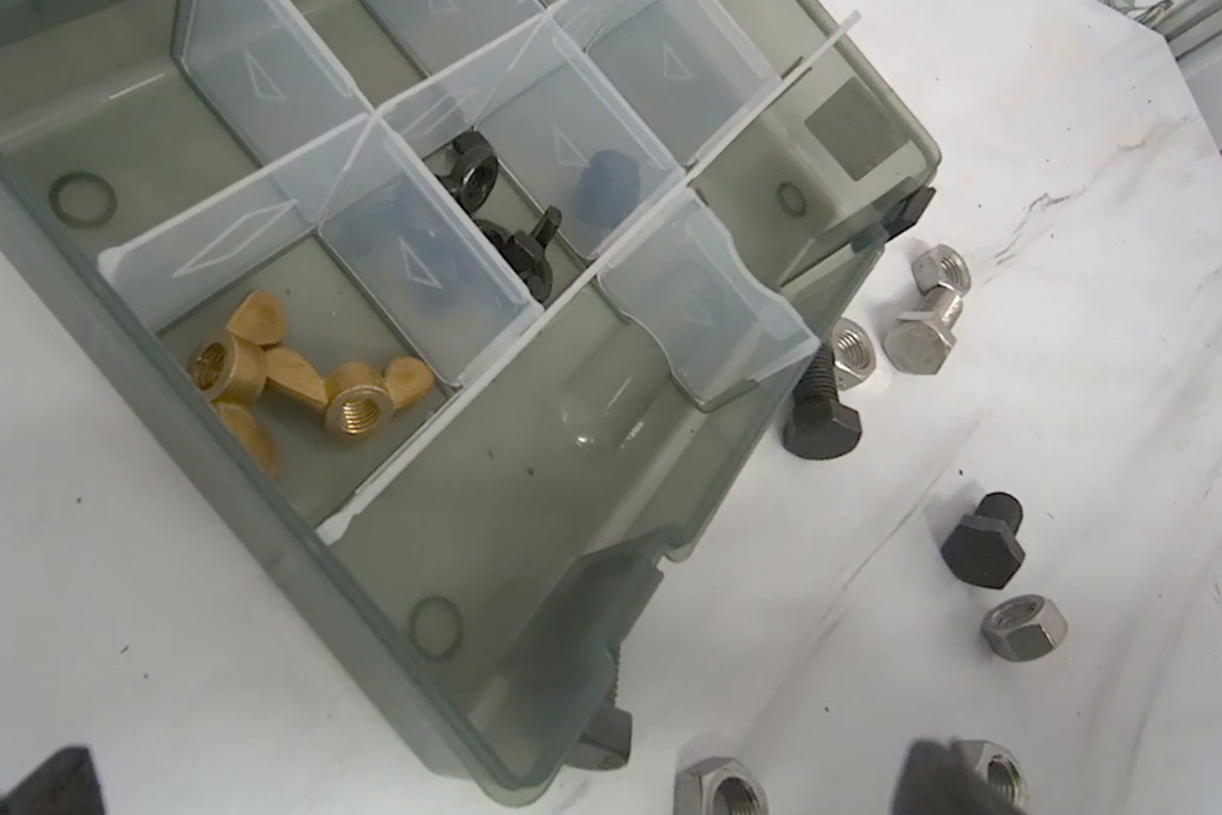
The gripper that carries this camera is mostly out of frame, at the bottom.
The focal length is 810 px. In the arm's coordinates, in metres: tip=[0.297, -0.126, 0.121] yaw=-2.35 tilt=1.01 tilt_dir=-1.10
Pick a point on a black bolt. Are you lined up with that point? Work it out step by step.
Black bolt: at (982, 551)
Where the gripper would land if lowered vertically: (277, 788)
Gap right in the picture ≈ 0.254 m
Gap up in the picture ≈ 0.069 m
Picture right, in the arm's axes = (cos(yaw), sin(yaw)) = (cos(-2.35), sin(-2.35)) = (-0.703, -0.711)
Picture up, in the arm's axes = (-sin(yaw), cos(yaw)) = (0.711, -0.703)
Move = gap right × picture right + gap up × picture up = 0.254 × (-0.703, -0.711) + 0.069 × (0.711, -0.703) = (-0.130, -0.229) m
Goal = tip + move = (0.297, -0.126) + (-0.130, -0.229) = (0.167, -0.355) m
Length of the move = √((-0.130)² + (-0.229)²) = 0.263 m
Lined up (within 0.02 m)? 0.263 ≥ 0.02, so no
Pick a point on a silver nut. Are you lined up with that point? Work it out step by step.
Silver nut: at (719, 796)
Where the gripper would land if lowered vertically: (277, 788)
Gap right in the picture ≈ 0.125 m
Gap up in the picture ≈ -0.004 m
Picture right, in the arm's axes = (cos(yaw), sin(yaw)) = (cos(-2.35), sin(-2.35)) = (-0.703, -0.711)
Picture up, in the arm's axes = (-sin(yaw), cos(yaw)) = (0.711, -0.703)
Move = gap right × picture right + gap up × picture up = 0.125 × (-0.703, -0.711) + (-0.004) × (0.711, -0.703) = (-0.091, -0.086) m
Goal = tip + move = (0.297, -0.126) + (-0.091, -0.086) = (0.206, -0.212) m
Length of the move = √((-0.091)² + (-0.086)²) = 0.125 m
Lined up (within 0.02 m)? 0.125 ≥ 0.02, so no
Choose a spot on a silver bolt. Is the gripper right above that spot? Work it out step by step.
Silver bolt: at (918, 342)
Where the gripper would land if lowered vertically: (277, 788)
Gap right in the picture ≈ 0.244 m
Gap up in the picture ≈ 0.150 m
Picture right, in the arm's axes = (cos(yaw), sin(yaw)) = (cos(-2.35), sin(-2.35)) = (-0.703, -0.711)
Picture up, in the arm's axes = (-sin(yaw), cos(yaw)) = (0.711, -0.703)
Move = gap right × picture right + gap up × picture up = 0.244 × (-0.703, -0.711) + 0.150 × (0.711, -0.703) = (-0.065, -0.279) m
Goal = tip + move = (0.297, -0.126) + (-0.065, -0.279) = (0.232, -0.405) m
Length of the move = √((-0.065)² + (-0.279)²) = 0.286 m
Lined up (within 0.02 m)? 0.286 ≥ 0.02, so no
